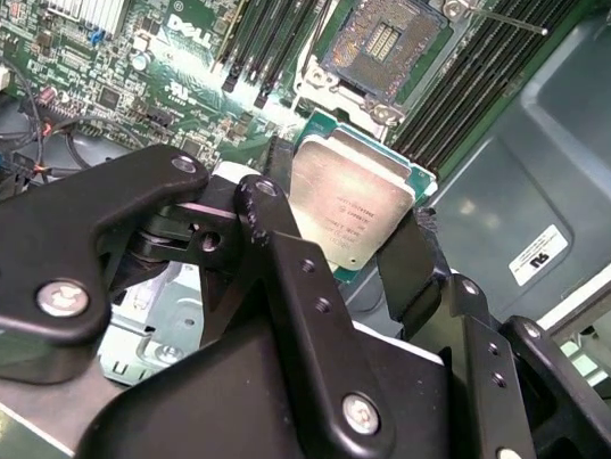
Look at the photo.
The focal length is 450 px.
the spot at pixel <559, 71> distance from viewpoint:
25.6 cm
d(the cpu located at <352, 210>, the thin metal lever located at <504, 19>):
17.4 cm
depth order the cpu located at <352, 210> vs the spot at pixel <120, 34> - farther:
the spot at pixel <120, 34>
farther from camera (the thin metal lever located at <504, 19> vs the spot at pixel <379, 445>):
the thin metal lever located at <504, 19>
